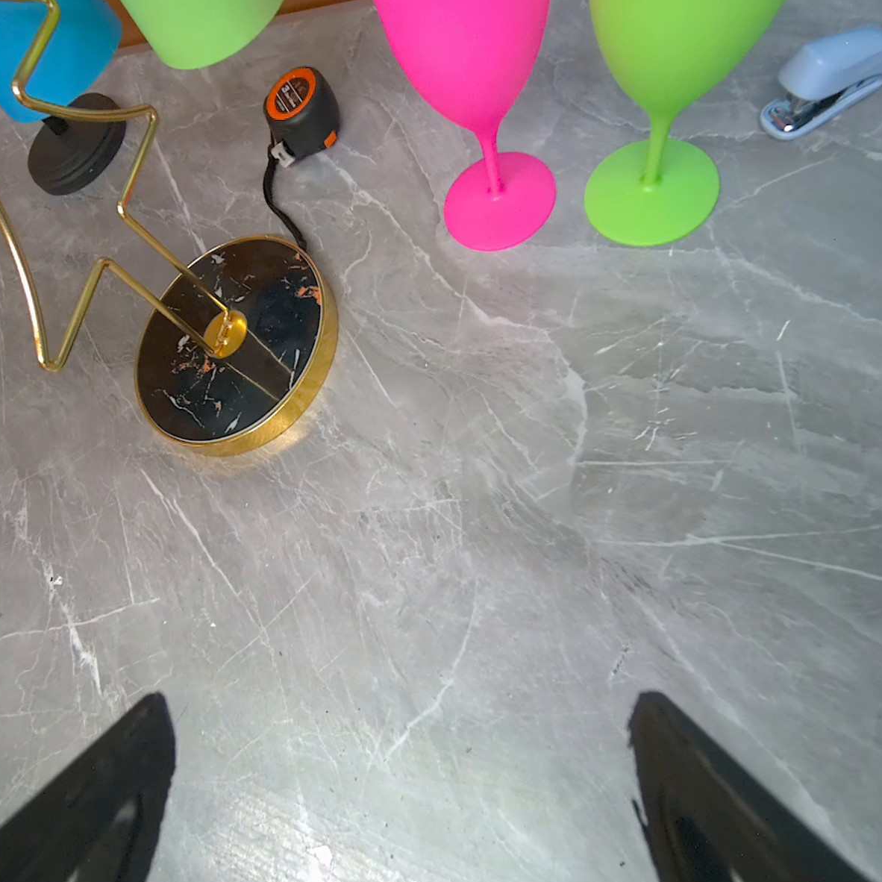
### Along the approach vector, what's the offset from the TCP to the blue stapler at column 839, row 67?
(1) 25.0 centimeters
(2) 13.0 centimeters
(1)

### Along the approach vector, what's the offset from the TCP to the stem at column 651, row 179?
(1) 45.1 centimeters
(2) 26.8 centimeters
(2)

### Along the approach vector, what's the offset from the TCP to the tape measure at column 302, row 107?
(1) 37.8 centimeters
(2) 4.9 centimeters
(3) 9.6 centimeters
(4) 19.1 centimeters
(1)

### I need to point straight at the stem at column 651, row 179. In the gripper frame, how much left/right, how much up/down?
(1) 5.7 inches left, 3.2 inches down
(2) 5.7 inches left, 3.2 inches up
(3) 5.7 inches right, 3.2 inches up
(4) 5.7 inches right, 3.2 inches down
(3)

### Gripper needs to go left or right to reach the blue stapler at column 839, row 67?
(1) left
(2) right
(2)

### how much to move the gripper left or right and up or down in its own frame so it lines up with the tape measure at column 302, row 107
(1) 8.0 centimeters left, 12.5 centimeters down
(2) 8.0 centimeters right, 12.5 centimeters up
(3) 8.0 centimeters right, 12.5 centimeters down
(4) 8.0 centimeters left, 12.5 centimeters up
(4)

